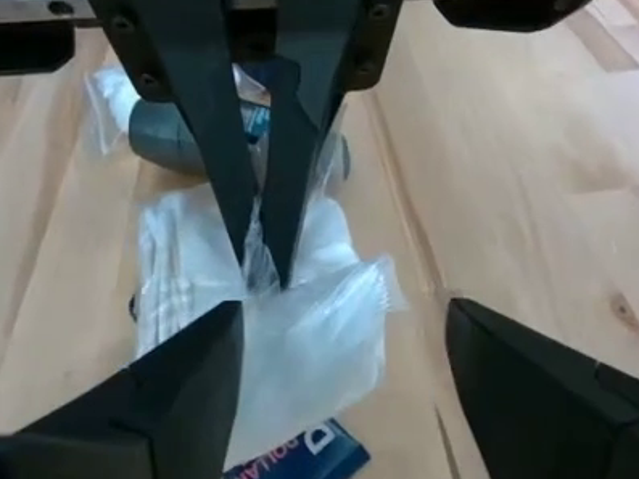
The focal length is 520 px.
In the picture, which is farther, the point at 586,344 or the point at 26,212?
the point at 26,212

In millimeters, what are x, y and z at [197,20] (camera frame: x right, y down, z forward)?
(-27, -49, 116)

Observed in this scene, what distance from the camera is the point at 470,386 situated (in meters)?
0.097

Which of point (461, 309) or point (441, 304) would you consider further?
point (441, 304)

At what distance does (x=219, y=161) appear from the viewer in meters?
0.118

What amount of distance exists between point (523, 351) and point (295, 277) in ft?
0.184

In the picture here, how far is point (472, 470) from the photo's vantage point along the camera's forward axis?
0.586 feet

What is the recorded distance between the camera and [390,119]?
30.7 centimetres

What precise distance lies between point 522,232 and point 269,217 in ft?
0.544

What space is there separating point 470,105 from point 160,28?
0.768ft

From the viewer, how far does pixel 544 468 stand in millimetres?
75

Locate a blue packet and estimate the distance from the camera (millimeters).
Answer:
(296, 471), 178 millimeters

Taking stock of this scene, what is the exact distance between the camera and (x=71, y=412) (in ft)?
0.204

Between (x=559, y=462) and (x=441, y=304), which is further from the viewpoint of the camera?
(x=441, y=304)

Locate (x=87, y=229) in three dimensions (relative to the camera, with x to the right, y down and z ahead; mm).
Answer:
(-119, -5, 267)

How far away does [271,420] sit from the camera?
117mm

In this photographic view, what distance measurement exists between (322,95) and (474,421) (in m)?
0.075

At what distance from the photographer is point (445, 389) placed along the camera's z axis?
7.79 inches
